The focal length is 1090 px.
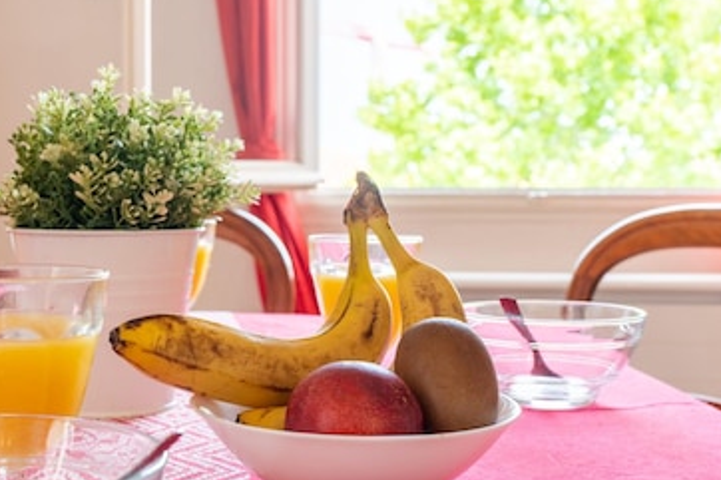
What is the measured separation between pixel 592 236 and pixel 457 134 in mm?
1350

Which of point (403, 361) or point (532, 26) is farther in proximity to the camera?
point (532, 26)

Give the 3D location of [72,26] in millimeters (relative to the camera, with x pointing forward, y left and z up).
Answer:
(3075, 829, 615)

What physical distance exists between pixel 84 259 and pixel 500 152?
137 inches

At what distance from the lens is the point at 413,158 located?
14.2 ft

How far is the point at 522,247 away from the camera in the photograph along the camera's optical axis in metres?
3.06

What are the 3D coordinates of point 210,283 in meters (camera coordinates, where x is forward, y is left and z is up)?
(3.07, 0.43, -0.13)

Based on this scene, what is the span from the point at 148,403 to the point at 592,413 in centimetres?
42

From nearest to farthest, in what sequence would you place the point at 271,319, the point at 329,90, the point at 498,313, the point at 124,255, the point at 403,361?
the point at 403,361, the point at 124,255, the point at 498,313, the point at 271,319, the point at 329,90

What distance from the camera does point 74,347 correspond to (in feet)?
2.60

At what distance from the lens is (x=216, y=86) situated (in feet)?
9.60

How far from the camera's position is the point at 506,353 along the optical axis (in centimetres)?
110

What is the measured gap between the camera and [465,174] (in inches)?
171

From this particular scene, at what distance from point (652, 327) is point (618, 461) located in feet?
6.87

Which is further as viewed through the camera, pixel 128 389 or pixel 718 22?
pixel 718 22

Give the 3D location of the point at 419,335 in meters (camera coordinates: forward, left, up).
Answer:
(0.74, -0.04, -0.06)

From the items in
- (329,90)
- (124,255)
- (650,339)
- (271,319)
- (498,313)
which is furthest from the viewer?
(329,90)

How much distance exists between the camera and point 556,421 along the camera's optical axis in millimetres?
1019

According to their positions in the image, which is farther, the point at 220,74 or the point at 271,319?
the point at 220,74

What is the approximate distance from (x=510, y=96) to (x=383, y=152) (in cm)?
60

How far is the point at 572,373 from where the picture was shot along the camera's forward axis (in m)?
1.10

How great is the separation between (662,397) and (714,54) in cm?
308

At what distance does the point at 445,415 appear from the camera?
2.34 feet
